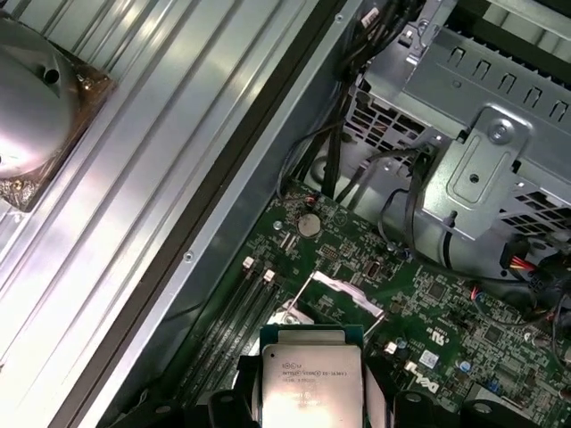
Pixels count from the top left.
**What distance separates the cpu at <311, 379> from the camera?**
14.2 centimetres

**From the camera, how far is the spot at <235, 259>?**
30.9 centimetres

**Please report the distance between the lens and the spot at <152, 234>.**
34.5 centimetres

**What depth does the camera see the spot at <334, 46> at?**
17.6 centimetres

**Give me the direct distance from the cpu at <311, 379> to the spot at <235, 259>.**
17.8 centimetres

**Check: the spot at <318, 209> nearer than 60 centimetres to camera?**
Yep

